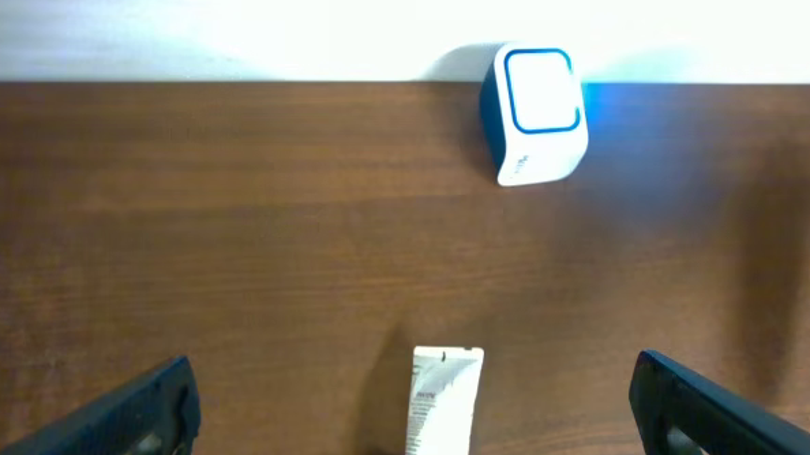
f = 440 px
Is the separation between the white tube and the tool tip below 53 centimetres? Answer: Yes.
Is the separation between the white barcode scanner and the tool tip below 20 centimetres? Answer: No.
